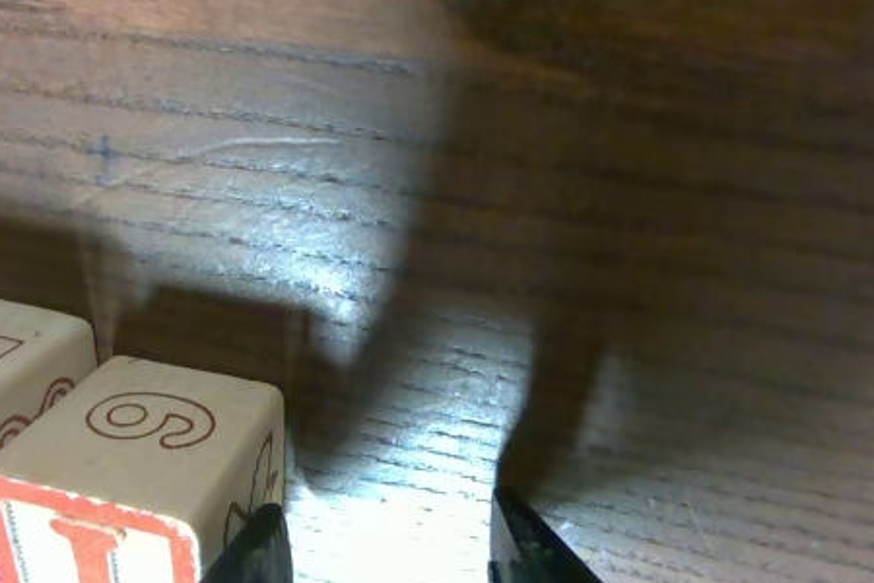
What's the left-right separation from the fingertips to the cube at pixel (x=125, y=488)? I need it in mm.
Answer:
left by 30
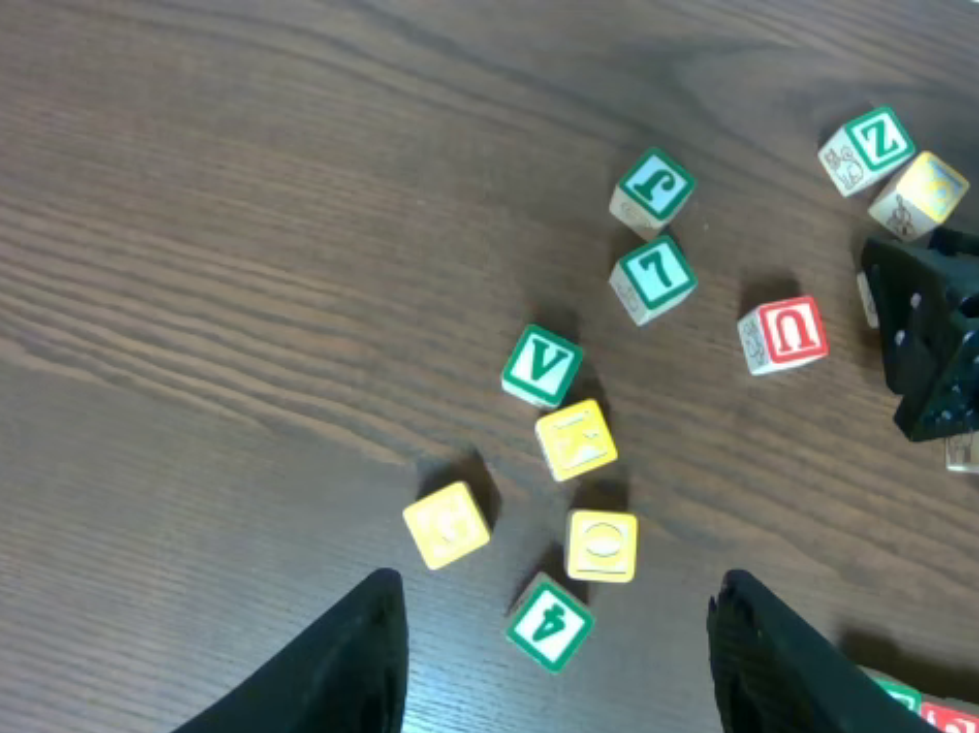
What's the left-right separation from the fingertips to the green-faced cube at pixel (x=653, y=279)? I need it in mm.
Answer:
right by 48
